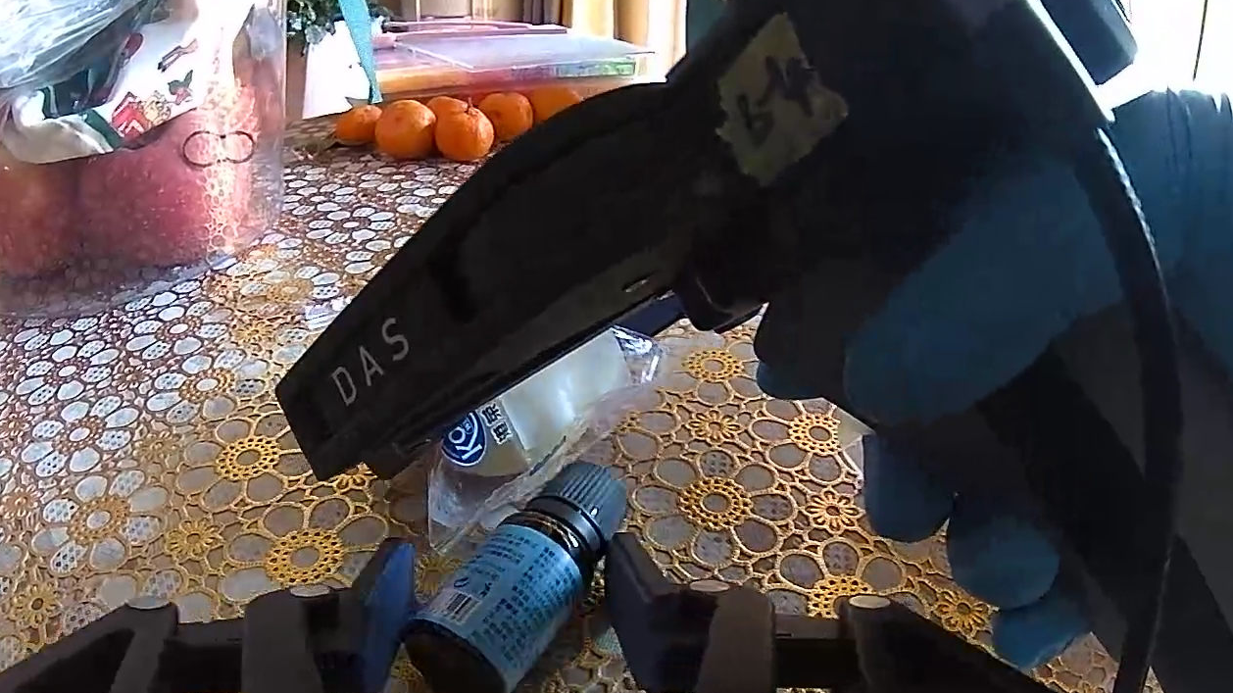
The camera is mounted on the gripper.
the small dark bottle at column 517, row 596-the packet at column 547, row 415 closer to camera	the small dark bottle
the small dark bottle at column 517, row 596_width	22 mm
